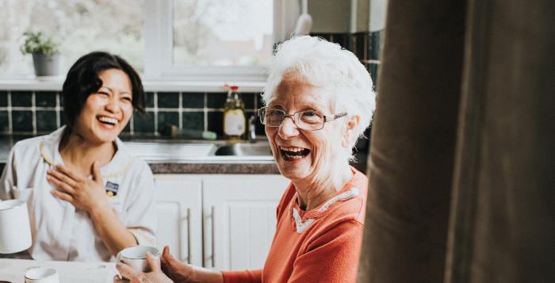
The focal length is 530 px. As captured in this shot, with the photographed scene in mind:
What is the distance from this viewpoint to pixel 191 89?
9.59ft

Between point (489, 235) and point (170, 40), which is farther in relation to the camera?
point (170, 40)

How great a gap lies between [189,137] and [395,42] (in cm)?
266

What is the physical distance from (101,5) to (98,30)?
0.48 feet

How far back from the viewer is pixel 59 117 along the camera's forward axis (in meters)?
2.96

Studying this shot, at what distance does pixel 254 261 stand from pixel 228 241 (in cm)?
15

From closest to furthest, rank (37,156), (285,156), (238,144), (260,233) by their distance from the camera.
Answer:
(285,156) < (37,156) < (260,233) < (238,144)

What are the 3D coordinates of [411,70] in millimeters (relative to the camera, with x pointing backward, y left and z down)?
(-270, -68, -37)

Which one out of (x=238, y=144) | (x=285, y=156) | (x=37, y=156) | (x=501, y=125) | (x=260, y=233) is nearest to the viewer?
(x=501, y=125)

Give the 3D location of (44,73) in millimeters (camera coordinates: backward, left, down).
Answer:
(-2963, 1310, -384)

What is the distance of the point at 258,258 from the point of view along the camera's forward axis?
2344 mm

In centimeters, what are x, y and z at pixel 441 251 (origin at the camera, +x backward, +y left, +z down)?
(-29, -9, 6)

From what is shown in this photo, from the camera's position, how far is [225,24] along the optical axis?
3.05 metres

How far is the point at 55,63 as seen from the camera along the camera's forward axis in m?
2.99

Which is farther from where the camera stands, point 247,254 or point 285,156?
point 247,254

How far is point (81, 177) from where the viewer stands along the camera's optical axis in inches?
65.8

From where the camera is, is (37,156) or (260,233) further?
(260,233)

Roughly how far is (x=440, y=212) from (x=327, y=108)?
2.75ft

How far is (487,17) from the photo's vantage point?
207mm

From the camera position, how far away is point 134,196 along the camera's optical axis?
172cm

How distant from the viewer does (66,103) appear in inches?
68.6

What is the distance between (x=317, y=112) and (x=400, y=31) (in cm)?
84

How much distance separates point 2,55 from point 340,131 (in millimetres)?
2688
